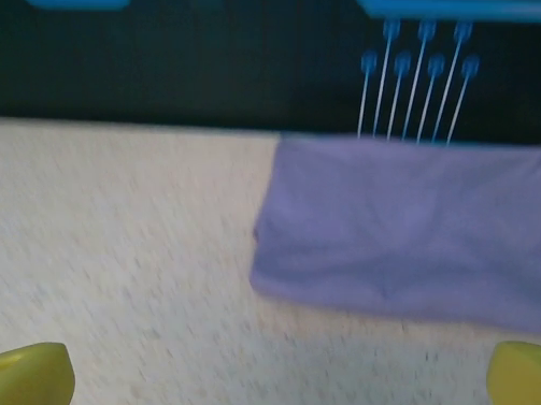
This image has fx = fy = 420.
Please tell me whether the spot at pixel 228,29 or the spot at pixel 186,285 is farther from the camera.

the spot at pixel 228,29

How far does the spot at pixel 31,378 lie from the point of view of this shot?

8.0 cm

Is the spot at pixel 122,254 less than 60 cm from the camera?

yes

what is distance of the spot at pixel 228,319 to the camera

31.6 cm

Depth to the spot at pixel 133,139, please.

51.2 cm

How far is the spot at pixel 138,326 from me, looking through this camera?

31.3 cm

